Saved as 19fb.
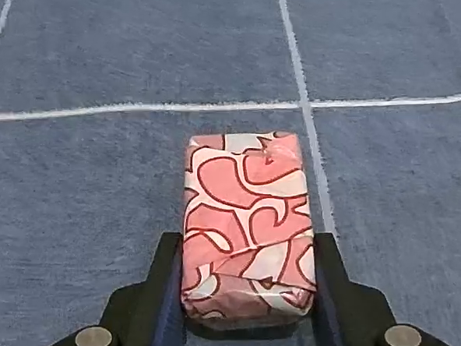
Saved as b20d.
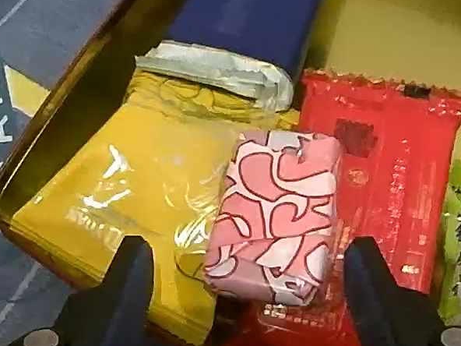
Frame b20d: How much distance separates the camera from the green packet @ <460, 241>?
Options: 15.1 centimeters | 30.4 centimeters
15.1 centimeters

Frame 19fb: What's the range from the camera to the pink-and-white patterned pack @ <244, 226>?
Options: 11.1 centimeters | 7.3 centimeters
11.1 centimeters

